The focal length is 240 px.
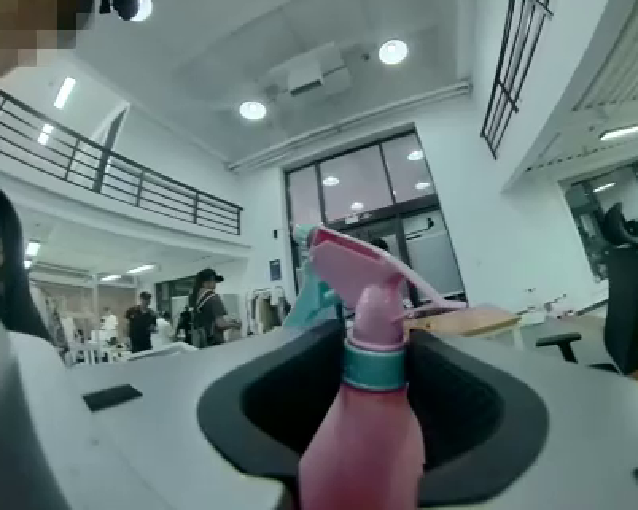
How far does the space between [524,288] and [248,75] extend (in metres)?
6.05

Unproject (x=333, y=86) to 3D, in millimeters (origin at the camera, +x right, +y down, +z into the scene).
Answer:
(138, -3207, 3938)

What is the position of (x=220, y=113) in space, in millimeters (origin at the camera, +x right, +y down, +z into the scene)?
(-2132, -2736, 4359)

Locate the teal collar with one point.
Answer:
(374, 364)

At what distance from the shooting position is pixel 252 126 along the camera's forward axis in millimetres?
4808

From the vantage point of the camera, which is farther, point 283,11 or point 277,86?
point 277,86

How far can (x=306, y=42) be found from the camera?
3069 mm

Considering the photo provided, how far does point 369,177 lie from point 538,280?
12.408 ft

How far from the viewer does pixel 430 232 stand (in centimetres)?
423.5

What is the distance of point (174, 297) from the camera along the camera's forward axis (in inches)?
235.52

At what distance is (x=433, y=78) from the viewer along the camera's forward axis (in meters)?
3.67

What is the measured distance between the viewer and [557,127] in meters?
1.68

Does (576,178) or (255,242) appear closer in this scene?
(576,178)

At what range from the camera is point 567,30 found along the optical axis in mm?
727

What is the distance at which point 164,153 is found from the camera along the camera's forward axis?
415.9cm

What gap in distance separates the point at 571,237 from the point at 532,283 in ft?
3.66

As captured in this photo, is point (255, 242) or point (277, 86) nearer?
point (277, 86)

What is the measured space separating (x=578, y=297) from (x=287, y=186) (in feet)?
20.55
